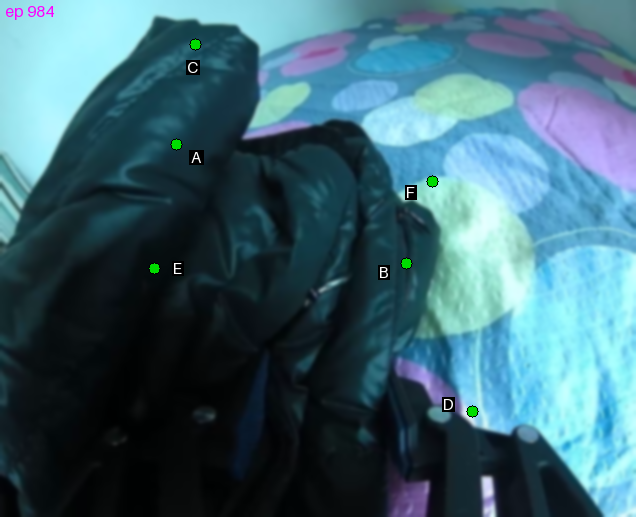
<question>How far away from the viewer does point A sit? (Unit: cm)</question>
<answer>8 cm</answer>
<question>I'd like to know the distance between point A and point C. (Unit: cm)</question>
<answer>5 cm</answer>
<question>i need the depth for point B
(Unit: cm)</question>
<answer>11 cm</answer>
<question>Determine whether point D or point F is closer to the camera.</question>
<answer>point D</answer>
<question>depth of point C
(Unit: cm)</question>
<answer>9 cm</answer>
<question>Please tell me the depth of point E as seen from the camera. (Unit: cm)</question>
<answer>8 cm</answer>
